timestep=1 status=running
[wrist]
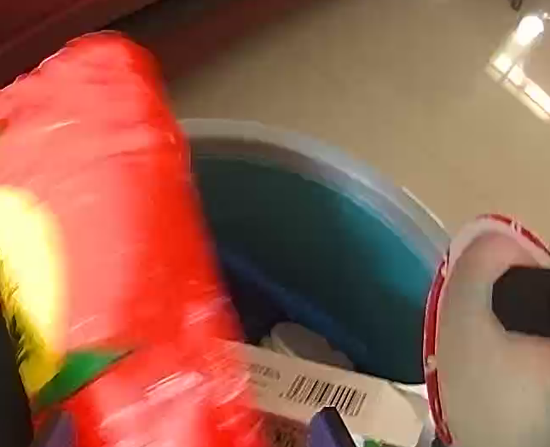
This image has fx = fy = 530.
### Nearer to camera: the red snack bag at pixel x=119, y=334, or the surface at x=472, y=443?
The surface at x=472, y=443.

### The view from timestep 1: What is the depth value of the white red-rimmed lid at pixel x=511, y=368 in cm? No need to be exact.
13 cm.

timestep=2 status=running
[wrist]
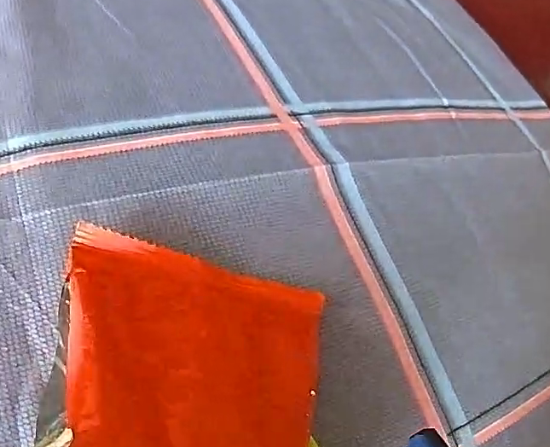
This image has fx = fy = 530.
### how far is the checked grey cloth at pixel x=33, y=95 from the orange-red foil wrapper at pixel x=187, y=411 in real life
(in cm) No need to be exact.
15 cm.

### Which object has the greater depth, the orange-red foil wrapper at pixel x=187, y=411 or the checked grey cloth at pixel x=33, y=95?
The checked grey cloth.

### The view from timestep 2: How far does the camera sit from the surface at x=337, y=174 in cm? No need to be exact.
22 cm.

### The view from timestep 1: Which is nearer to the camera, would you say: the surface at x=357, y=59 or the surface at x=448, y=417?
The surface at x=448, y=417.

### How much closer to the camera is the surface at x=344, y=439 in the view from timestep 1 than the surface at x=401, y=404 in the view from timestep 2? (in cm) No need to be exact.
7 cm.

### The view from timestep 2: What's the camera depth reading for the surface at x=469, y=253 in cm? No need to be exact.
22 cm.

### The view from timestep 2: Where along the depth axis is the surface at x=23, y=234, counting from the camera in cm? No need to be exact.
16 cm.

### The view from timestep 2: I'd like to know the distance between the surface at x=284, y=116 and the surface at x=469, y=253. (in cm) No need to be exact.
10 cm.

